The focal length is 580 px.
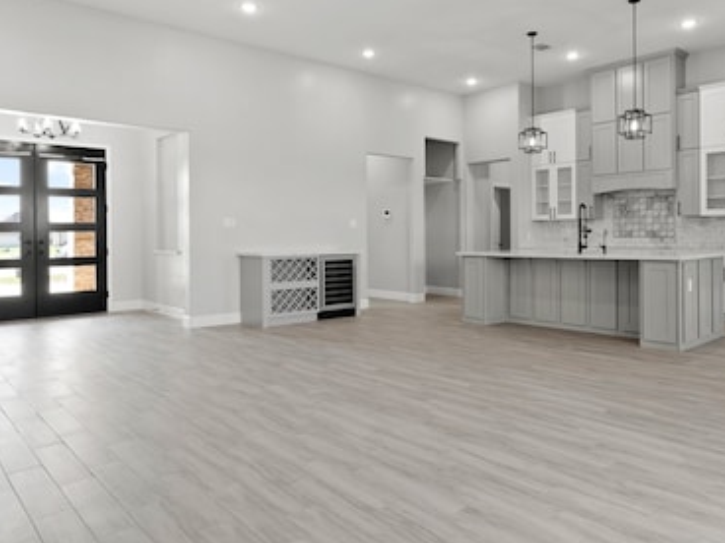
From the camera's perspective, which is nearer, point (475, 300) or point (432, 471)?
point (432, 471)

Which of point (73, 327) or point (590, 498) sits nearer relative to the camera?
point (590, 498)

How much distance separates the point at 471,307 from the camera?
274 inches

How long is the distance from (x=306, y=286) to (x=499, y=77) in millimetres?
4443

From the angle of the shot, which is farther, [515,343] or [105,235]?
[105,235]

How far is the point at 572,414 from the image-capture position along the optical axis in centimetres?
335

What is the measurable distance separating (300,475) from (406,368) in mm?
2129

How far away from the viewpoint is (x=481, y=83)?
29.7 feet

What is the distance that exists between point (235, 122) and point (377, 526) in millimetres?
6106

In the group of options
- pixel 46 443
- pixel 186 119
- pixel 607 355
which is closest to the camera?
pixel 46 443

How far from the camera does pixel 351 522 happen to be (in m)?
2.18

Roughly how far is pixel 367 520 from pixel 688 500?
1275 mm

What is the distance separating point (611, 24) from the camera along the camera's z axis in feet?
21.0

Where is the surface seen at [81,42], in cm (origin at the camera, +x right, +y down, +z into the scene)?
(-289, -239, 616)

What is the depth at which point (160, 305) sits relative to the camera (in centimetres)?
848

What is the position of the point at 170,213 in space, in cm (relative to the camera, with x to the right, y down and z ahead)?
(-259, -80, 808)

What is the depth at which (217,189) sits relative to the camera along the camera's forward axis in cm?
721

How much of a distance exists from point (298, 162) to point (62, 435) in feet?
17.3

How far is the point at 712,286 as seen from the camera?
5.51m

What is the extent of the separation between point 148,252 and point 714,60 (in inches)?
328

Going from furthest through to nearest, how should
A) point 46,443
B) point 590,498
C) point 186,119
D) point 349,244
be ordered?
point 349,244, point 186,119, point 46,443, point 590,498

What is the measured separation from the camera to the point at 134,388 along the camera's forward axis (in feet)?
13.8

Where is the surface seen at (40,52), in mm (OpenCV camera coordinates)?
(-3170, -2186, 5927)
